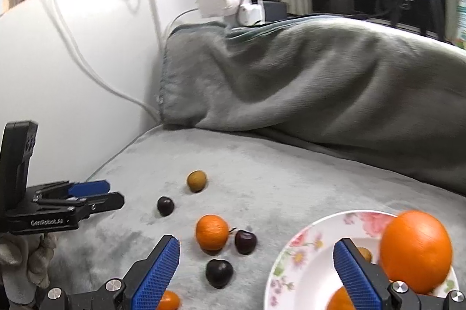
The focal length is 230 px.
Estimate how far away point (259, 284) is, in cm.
19.7
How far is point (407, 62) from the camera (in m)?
0.193
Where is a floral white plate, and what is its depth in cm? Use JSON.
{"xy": [302, 283], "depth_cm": 17.9}
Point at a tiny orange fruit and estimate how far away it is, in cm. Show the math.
Pixel: (210, 228)
Edge pixels: (208, 251), (215, 214)
Apparent size = √((215 − 208)² + (251 − 214)²) = 38 px
Physical size ≈ 3.8 cm
Depth = focal length × physical size ÷ apparent size = 230 × 3.8 ÷ 38 = 23.0 cm
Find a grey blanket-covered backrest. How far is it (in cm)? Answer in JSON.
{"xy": [417, 107], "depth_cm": 21.7}
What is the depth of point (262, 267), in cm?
21.1
